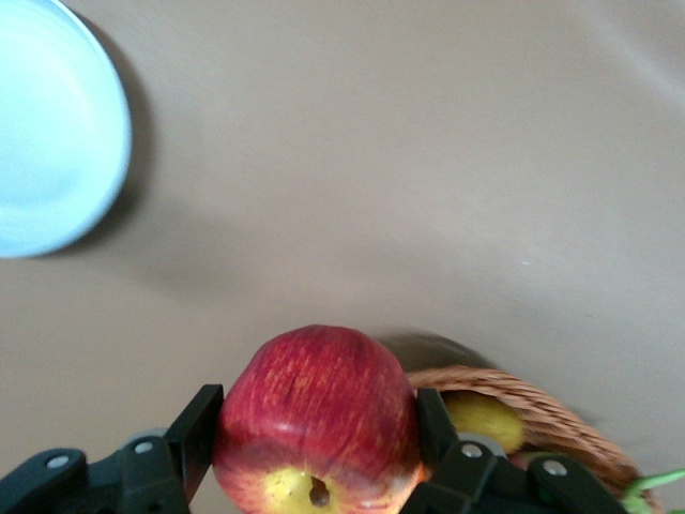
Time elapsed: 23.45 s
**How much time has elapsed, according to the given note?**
23.45 s

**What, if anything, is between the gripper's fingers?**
A red apple

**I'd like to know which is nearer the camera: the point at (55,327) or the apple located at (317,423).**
The apple located at (317,423)

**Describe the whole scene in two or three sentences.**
A black two-fingered gripper has a red and yellow apple between its fingers, above a plain, pale surface. A light blue plate is partly visible at the top left. At the lower right is a brown woven basket with a yellowish, rounded item inside and something green at its edge.

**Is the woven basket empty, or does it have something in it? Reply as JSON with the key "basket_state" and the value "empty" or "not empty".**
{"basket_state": "not empty"}

